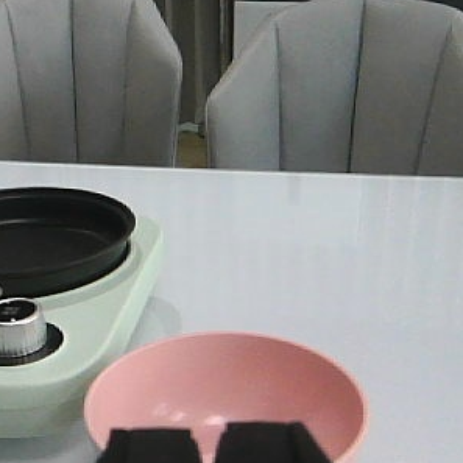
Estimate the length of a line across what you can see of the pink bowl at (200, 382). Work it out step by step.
True span ~ 13.1 cm
Opposite edges: (84, 404), (365, 404)
Span in the image = 365 - 84 = 281 px
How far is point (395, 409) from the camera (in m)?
0.455
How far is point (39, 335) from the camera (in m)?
0.405
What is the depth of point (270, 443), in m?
0.109
